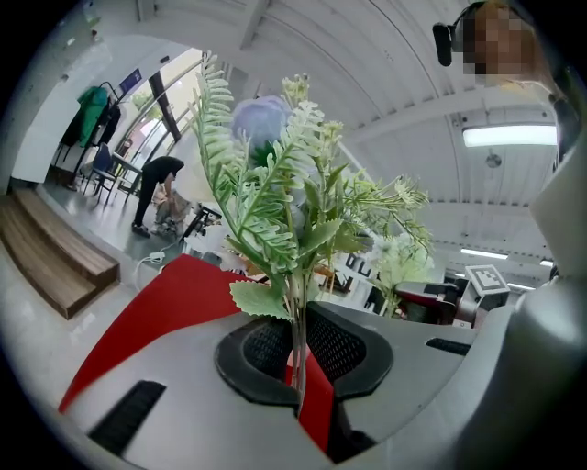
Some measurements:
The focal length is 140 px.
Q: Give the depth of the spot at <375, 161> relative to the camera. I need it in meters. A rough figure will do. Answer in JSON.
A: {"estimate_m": 1.97}
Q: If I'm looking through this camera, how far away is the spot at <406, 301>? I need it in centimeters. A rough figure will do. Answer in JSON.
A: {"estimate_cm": 19}
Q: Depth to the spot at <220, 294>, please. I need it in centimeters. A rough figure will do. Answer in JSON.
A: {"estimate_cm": 38}
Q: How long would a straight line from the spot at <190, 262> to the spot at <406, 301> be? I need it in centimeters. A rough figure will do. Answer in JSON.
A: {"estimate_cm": 67}
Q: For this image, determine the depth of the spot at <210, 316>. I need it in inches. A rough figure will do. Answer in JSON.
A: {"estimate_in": 10}
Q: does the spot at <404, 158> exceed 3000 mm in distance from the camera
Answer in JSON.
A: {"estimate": false}
